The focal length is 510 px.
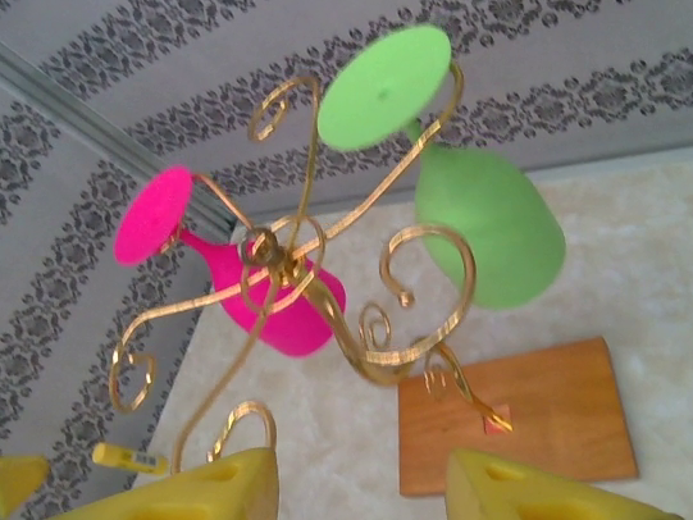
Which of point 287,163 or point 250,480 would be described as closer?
point 250,480

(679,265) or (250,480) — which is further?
(679,265)

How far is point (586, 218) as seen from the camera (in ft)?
1.735

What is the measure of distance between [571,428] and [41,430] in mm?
716

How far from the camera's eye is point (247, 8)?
0.536 meters

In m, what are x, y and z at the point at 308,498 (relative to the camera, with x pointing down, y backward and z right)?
(0.271, -0.560, -0.044)

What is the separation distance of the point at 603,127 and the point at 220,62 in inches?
17.54

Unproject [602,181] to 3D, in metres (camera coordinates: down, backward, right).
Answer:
(-0.085, -0.539, 0.277)

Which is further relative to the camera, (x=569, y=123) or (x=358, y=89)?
(x=569, y=123)

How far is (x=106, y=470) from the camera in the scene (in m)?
0.795

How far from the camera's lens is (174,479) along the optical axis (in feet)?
0.249

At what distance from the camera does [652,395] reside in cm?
41.2

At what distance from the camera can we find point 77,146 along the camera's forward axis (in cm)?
79.3

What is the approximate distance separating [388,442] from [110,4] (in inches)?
22.81

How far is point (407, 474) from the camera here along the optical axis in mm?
483

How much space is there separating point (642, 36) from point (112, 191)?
29.78 inches

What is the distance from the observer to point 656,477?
1.253 feet

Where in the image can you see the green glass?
(487, 226)
